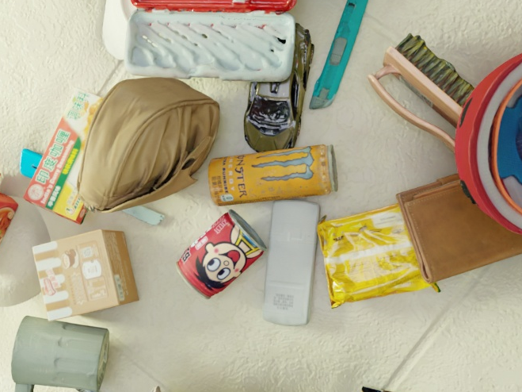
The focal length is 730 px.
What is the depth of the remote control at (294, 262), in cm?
86.6
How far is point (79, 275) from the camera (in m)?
0.86
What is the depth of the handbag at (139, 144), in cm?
81.1
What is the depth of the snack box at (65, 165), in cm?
90.7
